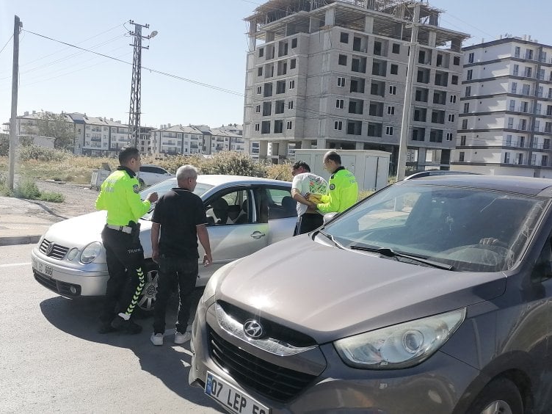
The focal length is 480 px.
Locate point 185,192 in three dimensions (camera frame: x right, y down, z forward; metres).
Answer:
(-0.82, -0.13, 4.37)

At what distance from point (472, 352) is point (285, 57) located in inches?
2758

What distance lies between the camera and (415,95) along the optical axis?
235 ft

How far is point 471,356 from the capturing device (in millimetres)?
2255

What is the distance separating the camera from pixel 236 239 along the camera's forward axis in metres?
5.77

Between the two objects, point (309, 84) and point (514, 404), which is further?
point (309, 84)

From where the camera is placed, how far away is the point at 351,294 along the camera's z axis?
250cm

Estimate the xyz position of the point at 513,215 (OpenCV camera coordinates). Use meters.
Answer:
(1.51, 0.05, 3.13)

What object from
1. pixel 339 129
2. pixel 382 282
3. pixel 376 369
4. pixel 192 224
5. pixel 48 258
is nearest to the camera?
pixel 376 369

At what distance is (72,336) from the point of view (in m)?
4.67

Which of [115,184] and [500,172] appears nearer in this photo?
[115,184]

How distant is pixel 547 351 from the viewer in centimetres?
269

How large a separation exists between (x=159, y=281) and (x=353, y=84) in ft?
214

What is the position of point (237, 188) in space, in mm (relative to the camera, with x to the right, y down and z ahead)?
(-481, -233, 6017)

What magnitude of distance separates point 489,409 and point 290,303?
3.59 feet

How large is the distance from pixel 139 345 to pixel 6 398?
51.7 inches

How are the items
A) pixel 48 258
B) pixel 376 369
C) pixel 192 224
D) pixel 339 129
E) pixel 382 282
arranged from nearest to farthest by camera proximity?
pixel 376 369 < pixel 382 282 < pixel 192 224 < pixel 48 258 < pixel 339 129

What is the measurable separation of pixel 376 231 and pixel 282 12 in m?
76.0

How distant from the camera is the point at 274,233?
621 cm

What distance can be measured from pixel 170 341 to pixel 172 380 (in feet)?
2.75

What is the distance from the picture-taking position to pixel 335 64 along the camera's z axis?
6376 centimetres

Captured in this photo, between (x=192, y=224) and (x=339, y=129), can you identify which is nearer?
(x=192, y=224)

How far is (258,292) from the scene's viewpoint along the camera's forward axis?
8.86 ft
